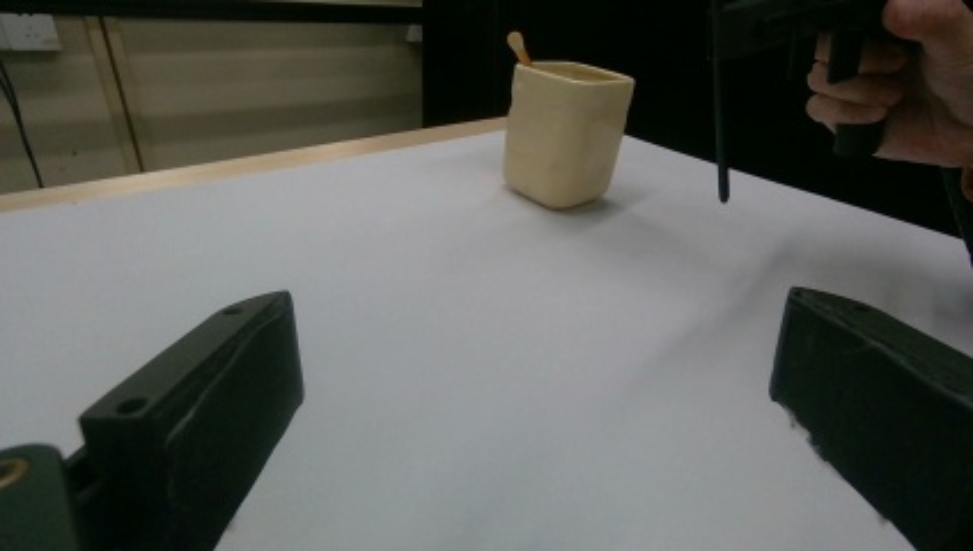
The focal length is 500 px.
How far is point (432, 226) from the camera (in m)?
0.391
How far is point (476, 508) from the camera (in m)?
0.190
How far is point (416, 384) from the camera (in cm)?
24.3
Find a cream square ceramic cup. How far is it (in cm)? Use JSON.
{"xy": [572, 97], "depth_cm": 38.4}
